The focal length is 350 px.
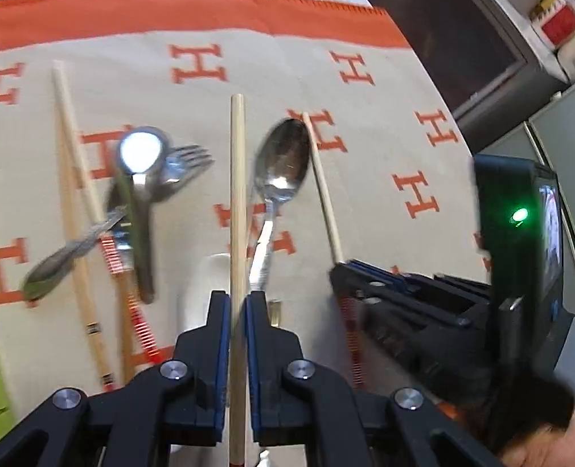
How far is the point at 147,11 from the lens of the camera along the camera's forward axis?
0.846 ft

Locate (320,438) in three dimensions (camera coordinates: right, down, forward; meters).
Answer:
(0.008, 0.041, 0.062)

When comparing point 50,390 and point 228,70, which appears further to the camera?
point 228,70

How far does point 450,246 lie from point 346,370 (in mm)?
168

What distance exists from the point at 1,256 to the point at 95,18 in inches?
8.71

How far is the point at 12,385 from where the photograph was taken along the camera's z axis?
0.14 metres

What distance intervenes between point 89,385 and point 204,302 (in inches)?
3.52

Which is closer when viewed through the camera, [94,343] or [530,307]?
[530,307]

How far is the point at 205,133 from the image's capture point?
0.25 meters

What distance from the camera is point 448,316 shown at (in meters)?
0.16

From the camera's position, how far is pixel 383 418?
2.83 inches

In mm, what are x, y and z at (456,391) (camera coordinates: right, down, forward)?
(71, 65, 121)

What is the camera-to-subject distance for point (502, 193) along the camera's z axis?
11.9 cm

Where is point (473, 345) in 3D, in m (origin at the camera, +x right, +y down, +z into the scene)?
(0.081, 0.049, 0.130)

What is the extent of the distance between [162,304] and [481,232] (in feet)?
0.58

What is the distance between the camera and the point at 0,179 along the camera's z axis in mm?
171

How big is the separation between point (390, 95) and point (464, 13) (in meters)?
0.49

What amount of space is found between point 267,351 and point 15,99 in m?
0.25

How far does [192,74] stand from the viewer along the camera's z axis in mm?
257

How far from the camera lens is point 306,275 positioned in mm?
246

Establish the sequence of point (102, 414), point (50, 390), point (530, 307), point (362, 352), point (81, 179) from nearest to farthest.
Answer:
point (102, 414) → point (530, 307) → point (50, 390) → point (81, 179) → point (362, 352)

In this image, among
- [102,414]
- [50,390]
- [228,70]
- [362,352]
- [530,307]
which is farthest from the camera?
[228,70]
